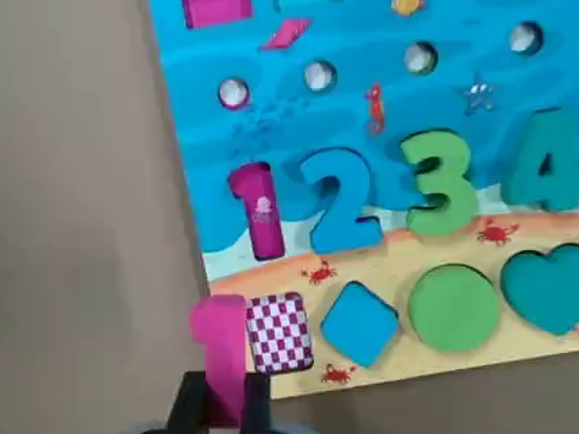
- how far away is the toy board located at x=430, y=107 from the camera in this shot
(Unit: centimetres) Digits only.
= 19.5
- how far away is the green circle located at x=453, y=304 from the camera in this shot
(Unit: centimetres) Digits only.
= 20.3
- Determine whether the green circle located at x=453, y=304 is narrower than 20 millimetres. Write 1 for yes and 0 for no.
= 0
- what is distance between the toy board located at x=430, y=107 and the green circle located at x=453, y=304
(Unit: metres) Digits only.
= 0.076
